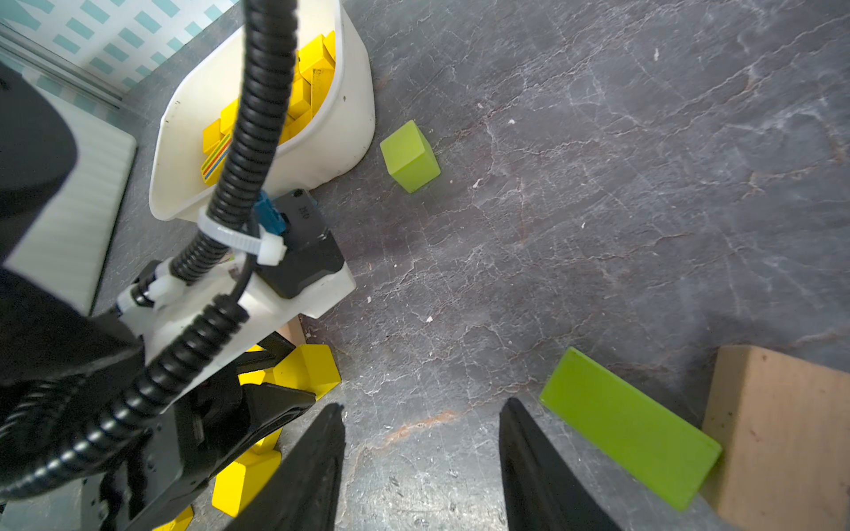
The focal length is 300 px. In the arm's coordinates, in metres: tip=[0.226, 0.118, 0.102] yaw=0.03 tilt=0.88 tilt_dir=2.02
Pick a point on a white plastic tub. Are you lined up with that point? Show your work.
White plastic tub: pixel (341, 137)
Where the gripper would land, going straight down: (491, 397)
Offset right in the image ≈ -0.093 m
Offset up in the image ≈ 0.171 m
Image right, in the arm's axes = (cos(yaw), sin(yaw)) = (cos(0.03), sin(0.03)) = (1.000, 0.030)
Image up, in the arm's axes = (-sin(yaw), cos(yaw)) = (-0.030, 1.000)
Move = offset right * image right + offset up * image up = -0.093 * (1.000, 0.030) + 0.171 * (-0.030, 1.000) = (-0.098, 0.168) m
New position = tip + move = (0.226, 0.118) + (-0.098, 0.168) = (0.128, 0.286) m
Length of the move = sqrt((-0.098)^2 + 0.168^2) = 0.194 m
Lined up (within 0.02 m)? 0.194 >= 0.02, so no
